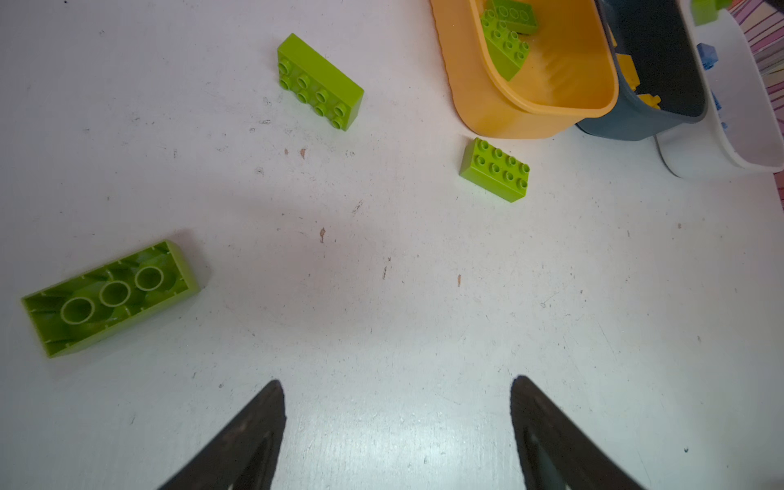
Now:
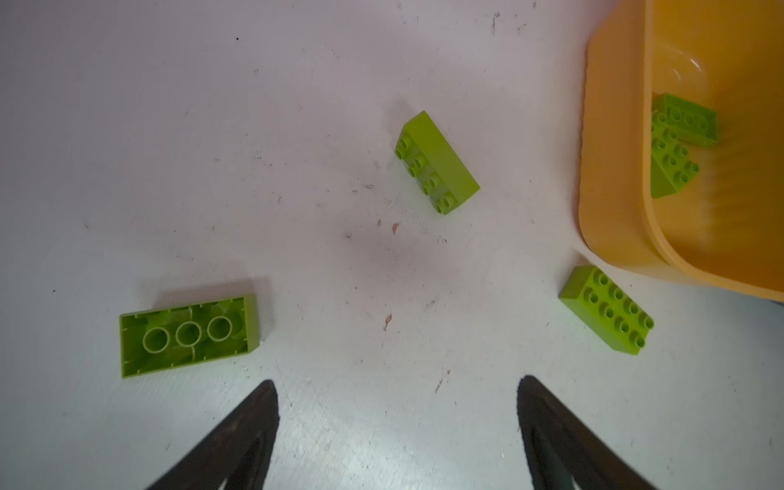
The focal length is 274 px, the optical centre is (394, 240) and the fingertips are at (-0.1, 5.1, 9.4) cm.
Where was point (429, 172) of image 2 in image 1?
[315, 88]
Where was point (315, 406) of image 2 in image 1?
[279, 328]
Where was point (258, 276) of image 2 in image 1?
[177, 230]
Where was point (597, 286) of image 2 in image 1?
[482, 152]
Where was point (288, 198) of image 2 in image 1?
[184, 150]
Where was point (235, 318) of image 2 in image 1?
[163, 264]
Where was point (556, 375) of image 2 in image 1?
[475, 233]
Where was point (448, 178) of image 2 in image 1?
[333, 88]
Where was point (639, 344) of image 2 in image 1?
[523, 186]
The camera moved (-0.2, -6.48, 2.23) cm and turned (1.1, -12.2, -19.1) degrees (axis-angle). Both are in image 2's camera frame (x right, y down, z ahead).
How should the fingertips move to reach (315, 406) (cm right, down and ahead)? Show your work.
In image 1: (279, 328)
Lens distortion: small
Without the rotation = (279, 328) rotated by (-1.1, 12.2, 19.1) degrees = (320, 297)
Shift in y = 297 - 406 = -109 px
Pixels from centre = 297 - 240 = 57 px
Depth = (focal length · move down - pixels from centre · move ahead) / shift = (274 · (-6.48) - 57 · 2.23) / (-109) = (-1775.52 - 127.11) / (-109) = -1902.63 / (-109) = 17.5 cm
Right of the camera ≈ -5.0 cm
Down from the camera ≈ 9.9 cm
Offset = (right, down, depth) - fingertips = (-5.0, 9.9, 17.5) - (-0.1, 5.1, 9.4) = (-4.9, 4.8, 8.1) cm
Is that point where the fingertips would close? no
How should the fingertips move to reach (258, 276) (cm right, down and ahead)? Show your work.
In image 1: (177, 230)
Lens distortion: small
Without the rotation = (177, 230) rotated by (-1.1, 12.2, 19.1) degrees = (271, 183)
Shift in y = 183 - 276 = -93 px
Pixels from centre = 183 - 240 = -57 px
Depth = (focal length · move down - pixels from centre · move ahead) / shift = (274 · (-6.48) - (-57) · 2.23) / (-93) = (-1775.52 - (-127.11)) / (-93) = -1648.41 / (-93) = 17.7 cm
Right of the camera = (x - centre x) · depth / focal length = (258 - 394) · 17.7 / 274 = -8.8 cm
Down from the camera = (y - centre y) · depth / focal length = (276 - 240) · 17.7 / 274 = 2.3 cm
Offset = (right, down, depth) - fingertips = (-8.8, 2.3, 17.7) - (-0.1, 5.1, 9.4) = (-8.7, -2.8, 8.3) cm
Is that point where the fingertips would close? no
